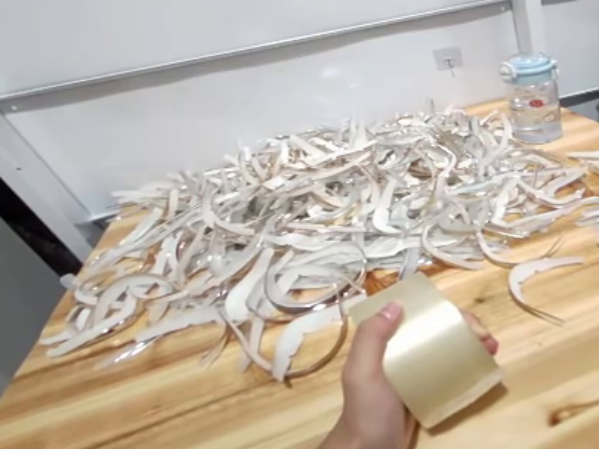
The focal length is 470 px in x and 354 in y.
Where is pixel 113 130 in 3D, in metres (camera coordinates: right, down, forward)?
(-0.297, -0.218, 0.869)

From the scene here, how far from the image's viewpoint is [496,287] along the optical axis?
17.73 inches

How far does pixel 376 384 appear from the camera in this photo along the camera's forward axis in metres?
0.312

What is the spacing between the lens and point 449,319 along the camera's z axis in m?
0.322

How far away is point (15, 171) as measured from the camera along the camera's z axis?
85.1cm

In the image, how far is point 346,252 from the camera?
561mm

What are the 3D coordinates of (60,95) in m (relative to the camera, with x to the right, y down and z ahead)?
(-0.365, -0.279, 0.822)

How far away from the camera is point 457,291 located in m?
0.464

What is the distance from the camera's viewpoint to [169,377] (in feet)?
1.695

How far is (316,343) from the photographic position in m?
0.485

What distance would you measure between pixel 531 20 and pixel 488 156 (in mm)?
394

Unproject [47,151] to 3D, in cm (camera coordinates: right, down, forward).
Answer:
(-39.3, -17.3, 89.6)

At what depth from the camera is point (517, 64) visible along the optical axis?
0.555 metres
